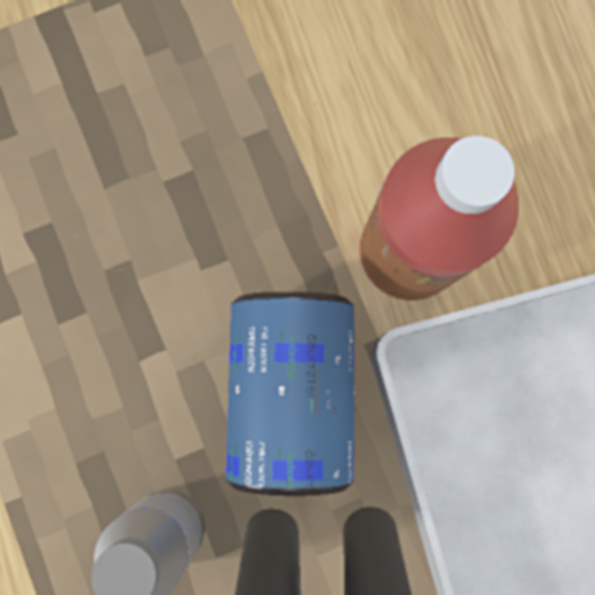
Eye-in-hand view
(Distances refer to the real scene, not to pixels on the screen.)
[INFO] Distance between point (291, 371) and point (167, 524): 102 mm
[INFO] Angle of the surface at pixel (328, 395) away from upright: 56°
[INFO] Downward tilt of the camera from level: 83°
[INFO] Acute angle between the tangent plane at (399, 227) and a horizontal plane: 59°
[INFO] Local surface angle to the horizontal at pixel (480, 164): 0°
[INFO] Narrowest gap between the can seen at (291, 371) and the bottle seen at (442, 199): 24 mm
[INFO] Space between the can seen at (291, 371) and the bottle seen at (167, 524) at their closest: 30 mm
